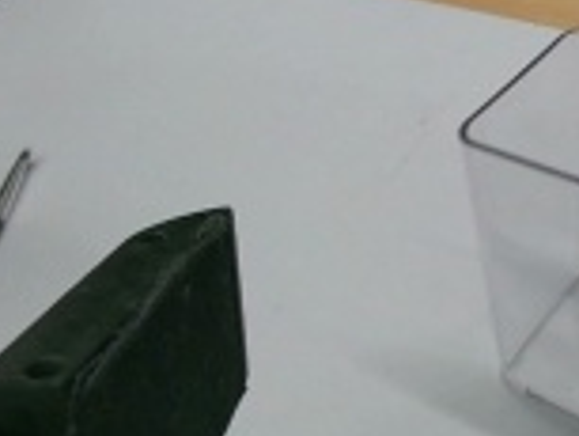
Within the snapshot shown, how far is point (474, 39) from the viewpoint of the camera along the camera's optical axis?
42.5 cm

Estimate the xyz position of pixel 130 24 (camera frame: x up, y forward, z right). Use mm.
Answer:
(119, 538, -93)

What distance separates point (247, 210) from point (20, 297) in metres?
0.095

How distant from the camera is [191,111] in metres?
0.441

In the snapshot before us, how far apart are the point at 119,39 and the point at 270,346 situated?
281 mm

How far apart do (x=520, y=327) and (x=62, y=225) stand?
23.0cm

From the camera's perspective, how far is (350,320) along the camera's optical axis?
0.994 ft

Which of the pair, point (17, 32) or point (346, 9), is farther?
point (17, 32)

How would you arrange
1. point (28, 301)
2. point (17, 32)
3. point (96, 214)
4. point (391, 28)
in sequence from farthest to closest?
point (17, 32), point (391, 28), point (96, 214), point (28, 301)

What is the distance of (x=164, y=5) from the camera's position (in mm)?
546

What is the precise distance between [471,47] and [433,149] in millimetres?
86

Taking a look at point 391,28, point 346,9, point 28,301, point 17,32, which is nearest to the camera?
point 28,301

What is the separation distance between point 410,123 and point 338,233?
7.6 centimetres

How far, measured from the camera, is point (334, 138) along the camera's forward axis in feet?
1.284

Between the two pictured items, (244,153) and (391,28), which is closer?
(244,153)

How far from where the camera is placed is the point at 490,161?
0.195 m

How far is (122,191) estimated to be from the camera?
403 millimetres

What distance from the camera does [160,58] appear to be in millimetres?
494

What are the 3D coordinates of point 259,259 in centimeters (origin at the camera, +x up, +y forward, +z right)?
(-1.7, 34.2, -1.0)

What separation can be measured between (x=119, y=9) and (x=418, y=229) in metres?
0.309

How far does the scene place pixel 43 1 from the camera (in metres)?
0.595

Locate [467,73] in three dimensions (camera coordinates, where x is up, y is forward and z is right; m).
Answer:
(0.072, 0.403, 0.089)
